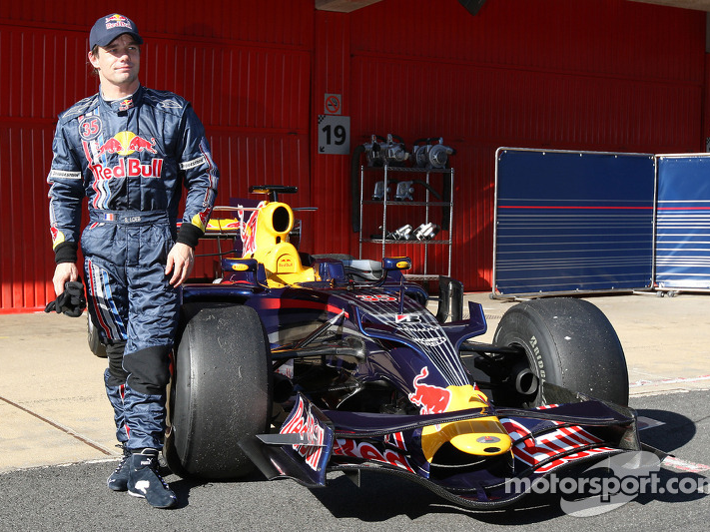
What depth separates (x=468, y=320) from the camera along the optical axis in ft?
16.9

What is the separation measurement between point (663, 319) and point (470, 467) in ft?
24.7

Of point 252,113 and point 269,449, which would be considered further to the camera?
point 252,113

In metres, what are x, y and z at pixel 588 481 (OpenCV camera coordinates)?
(1.07, 0.99, 4.39)

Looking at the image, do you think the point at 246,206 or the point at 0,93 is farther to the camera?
the point at 0,93

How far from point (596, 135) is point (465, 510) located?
11.9 meters

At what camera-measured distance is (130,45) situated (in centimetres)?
418

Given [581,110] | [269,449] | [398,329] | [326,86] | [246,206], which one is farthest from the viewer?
[581,110]

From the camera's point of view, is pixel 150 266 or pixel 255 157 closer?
pixel 150 266

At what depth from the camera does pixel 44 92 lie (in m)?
10.9

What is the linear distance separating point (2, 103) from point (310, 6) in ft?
13.6

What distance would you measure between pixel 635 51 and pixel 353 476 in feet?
43.5

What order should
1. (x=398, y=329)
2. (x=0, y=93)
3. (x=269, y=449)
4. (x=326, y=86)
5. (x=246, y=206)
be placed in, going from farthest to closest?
(x=326, y=86)
(x=0, y=93)
(x=246, y=206)
(x=398, y=329)
(x=269, y=449)

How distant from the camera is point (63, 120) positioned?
4264 millimetres

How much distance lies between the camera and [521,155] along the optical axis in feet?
41.9

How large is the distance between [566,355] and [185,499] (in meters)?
1.96

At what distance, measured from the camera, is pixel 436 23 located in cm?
1346

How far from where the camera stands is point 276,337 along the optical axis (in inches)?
233

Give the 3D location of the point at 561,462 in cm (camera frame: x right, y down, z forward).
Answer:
(82, 79, 381)

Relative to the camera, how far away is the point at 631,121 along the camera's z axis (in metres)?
15.4

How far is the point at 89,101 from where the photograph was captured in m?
4.33

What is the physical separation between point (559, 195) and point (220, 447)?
9721 millimetres

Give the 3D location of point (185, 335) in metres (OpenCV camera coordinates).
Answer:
(-0.75, 0.31, 4.21)
